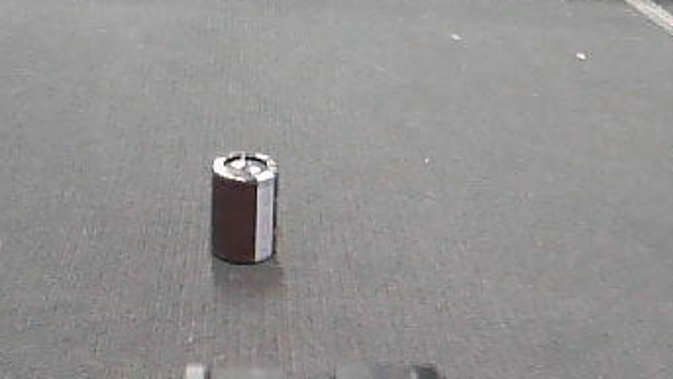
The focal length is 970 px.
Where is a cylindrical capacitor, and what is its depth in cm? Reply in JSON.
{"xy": [246, 211], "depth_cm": 41.8}
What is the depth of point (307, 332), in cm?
38.4
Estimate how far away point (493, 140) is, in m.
0.57
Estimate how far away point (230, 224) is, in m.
0.42
